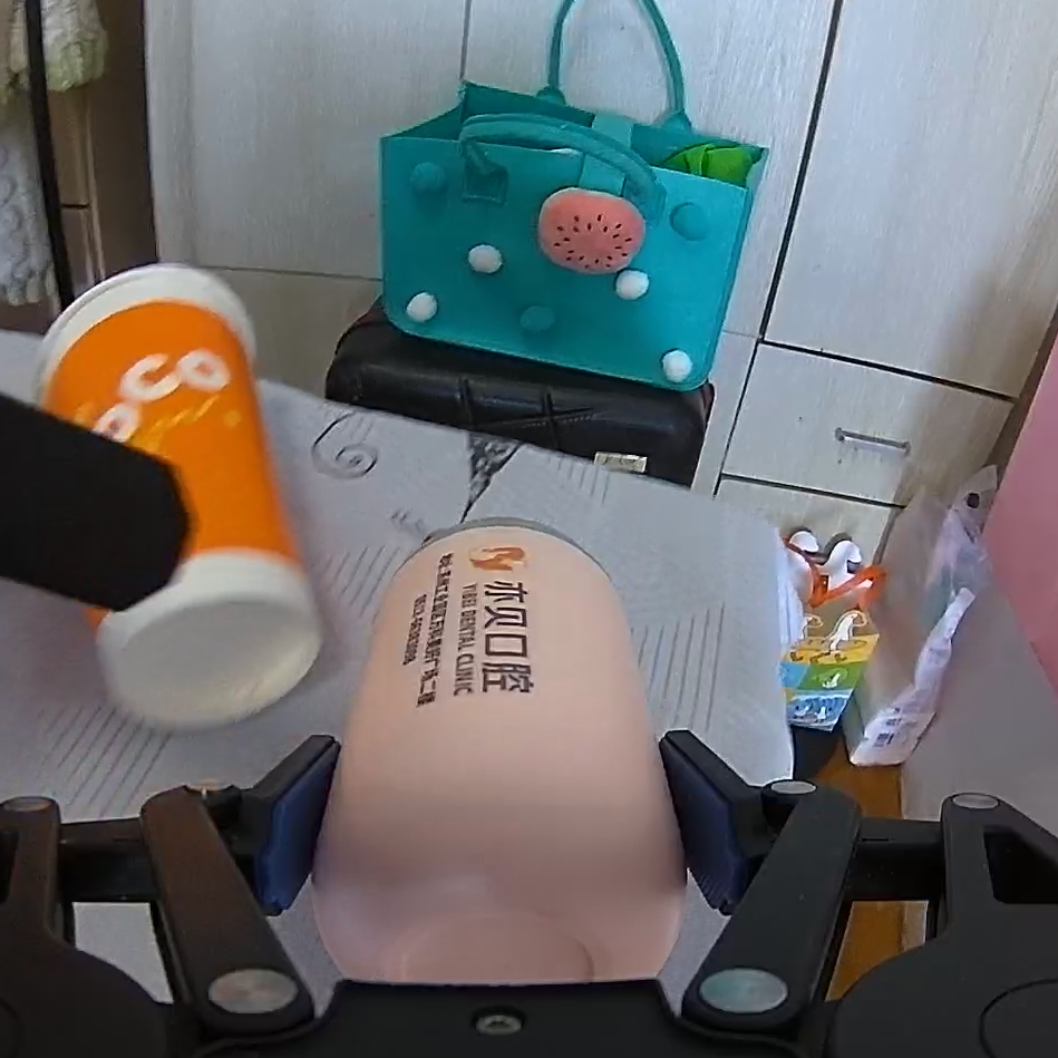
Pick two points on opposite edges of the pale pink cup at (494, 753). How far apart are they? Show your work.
Physical size ~ 4.5 cm
Endpoints: (342, 753), (657, 753)
Size in pixels = 657 - 342 = 315 px
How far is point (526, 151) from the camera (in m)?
0.578
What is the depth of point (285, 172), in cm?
80.2
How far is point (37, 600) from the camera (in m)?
0.253
